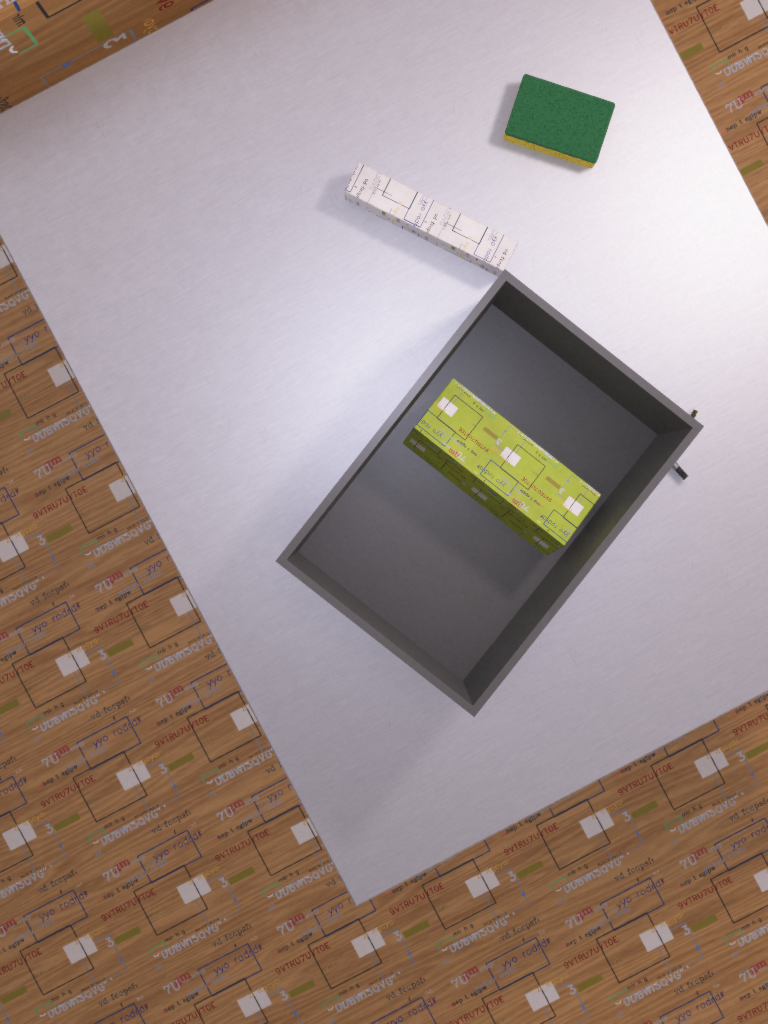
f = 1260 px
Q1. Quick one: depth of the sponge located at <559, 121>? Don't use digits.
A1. one hundred forty-two centimetres

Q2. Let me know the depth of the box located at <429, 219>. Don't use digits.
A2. one hundred forty-one centimetres

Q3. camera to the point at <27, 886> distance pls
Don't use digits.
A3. two hundred fifteen centimetres

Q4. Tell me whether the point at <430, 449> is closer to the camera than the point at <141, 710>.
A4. yes

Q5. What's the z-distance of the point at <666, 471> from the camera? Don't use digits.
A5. one hundred twenty-nine centimetres

